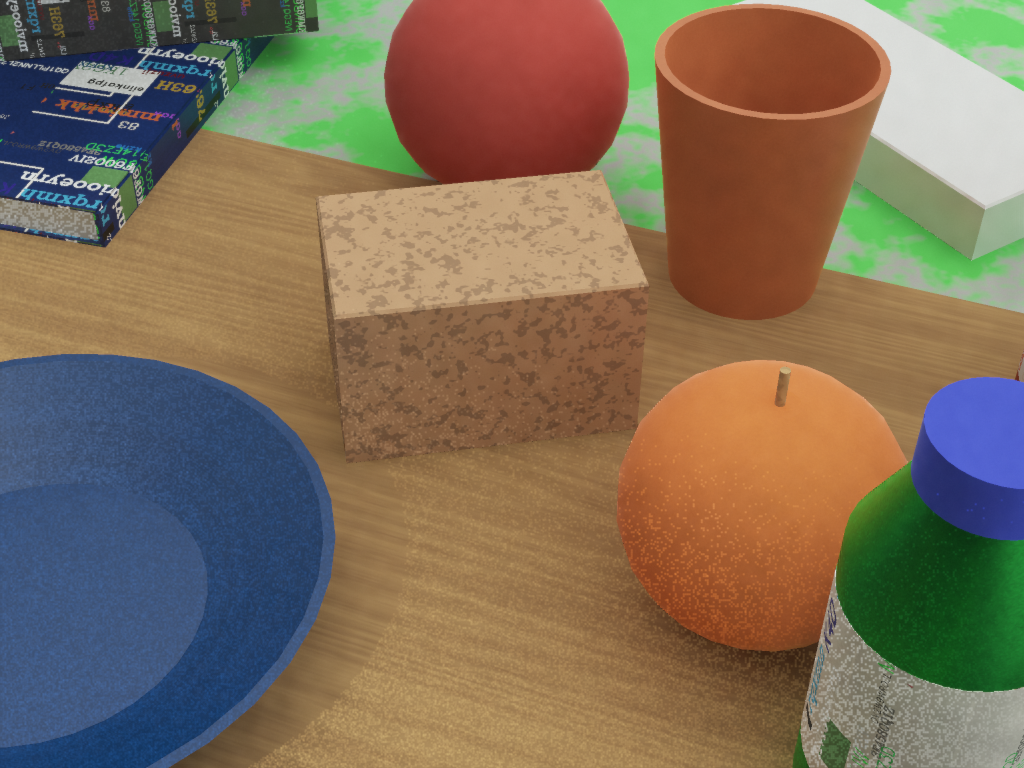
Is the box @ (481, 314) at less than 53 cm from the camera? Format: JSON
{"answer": true}
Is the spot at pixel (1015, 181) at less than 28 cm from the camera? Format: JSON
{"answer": false}
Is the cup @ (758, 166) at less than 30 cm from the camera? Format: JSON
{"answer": false}
